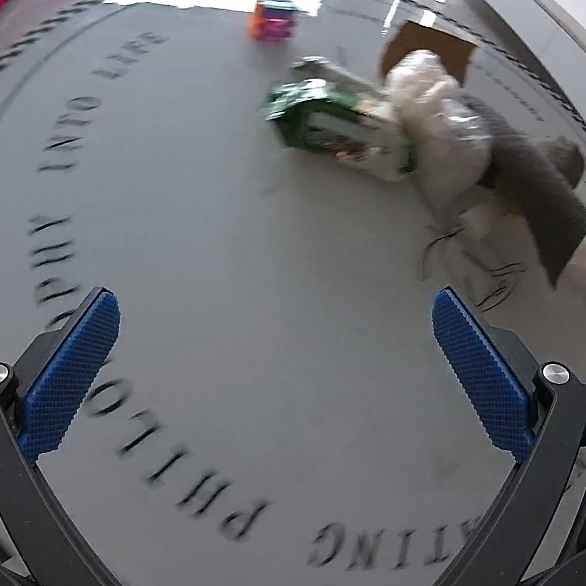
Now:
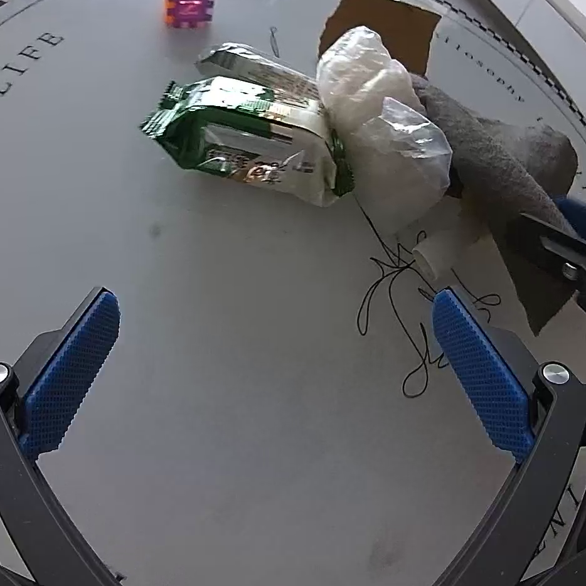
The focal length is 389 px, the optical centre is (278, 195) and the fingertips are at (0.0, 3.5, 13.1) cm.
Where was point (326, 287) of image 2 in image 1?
[394, 242]
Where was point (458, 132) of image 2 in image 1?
[496, 127]
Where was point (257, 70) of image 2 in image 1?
[339, 78]
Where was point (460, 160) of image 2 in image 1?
[496, 149]
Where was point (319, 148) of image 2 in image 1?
[395, 135]
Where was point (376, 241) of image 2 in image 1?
[429, 212]
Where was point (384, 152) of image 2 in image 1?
[443, 139]
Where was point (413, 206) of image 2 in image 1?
[460, 182]
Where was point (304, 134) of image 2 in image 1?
[384, 124]
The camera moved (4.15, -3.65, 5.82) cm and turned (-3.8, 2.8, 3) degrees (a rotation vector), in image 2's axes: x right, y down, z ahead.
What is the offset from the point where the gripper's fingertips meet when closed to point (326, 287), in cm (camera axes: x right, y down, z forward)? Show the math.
Match in image 1: (394, 242)
Lens distortion: small
Corrected for the turn = (394, 242) rotated by (3.8, -2.8, -3) degrees = (375, 210)
Parallax in y = 210 - 287 = -77 px
Pixels from centre = 210 - 195 = 15 px
Depth = (focal length × move down - pixels from centre × move ahead) / parallax = (389 × (-3.65) - 15 × 5.82) / (-77) = (-1419.85 - 87.3) / (-77) = -1507.15 / (-77) = 19.6 cm
Right of the camera = (x - centre x) × depth / focal length = (326 - 278) × 19.6 / 389 = 2.4 cm
Down from the camera = (y - centre y) × depth / focal length = (287 - 195) × 19.6 / 389 = 4.6 cm
Offset = (right, down, depth) - fingertips = (2.4, 4.6, 19.6) - (0.0, 3.5, 13.1) = (2.4, 1.1, 6.5) cm
Is that point where the fingertips would close? no
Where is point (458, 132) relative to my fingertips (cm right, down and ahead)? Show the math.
Match in image 1: (496, 127)
Lens distortion: too large to triangulate
Estimated depth ≈ 17.4 cm
Right of the camera ≈ 8.8 cm
Down from the camera ≈ -3.1 cm
Offset = (right, down, depth) - fingertips = (8.8, -3.1, 17.4) - (0.0, 3.5, 13.1) = (8.8, -6.6, 4.3) cm
Is that point where the fingertips would close? no
